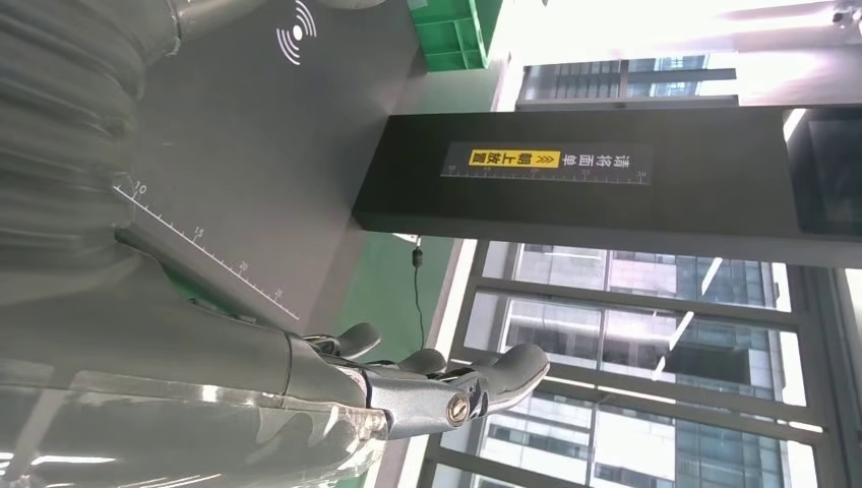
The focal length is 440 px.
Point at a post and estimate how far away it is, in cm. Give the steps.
Pixel: (579, 174)
Edge pixels: (375, 153), (793, 185)
Apparent size = sqrt((793 - 375)^2 + (185 - 153)^2) = 419 px
Real size: about 42.4 cm
Depth = focal length * real size / apparent size = 440 * 42.4 / 419 = 44.5 cm
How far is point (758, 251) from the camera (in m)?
0.383
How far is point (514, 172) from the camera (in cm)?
47.5
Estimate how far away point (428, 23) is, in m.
0.641
